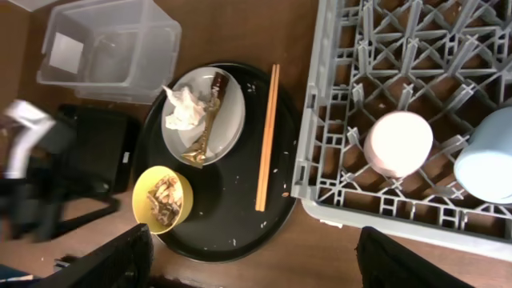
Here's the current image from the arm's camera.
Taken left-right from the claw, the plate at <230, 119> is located 5 centimetres to the left.
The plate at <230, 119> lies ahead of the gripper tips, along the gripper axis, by 38 centimetres.
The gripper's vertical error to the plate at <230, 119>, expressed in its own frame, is 9 centimetres down.
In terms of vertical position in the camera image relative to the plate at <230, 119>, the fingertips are further down.
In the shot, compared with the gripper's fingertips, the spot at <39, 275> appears lower.
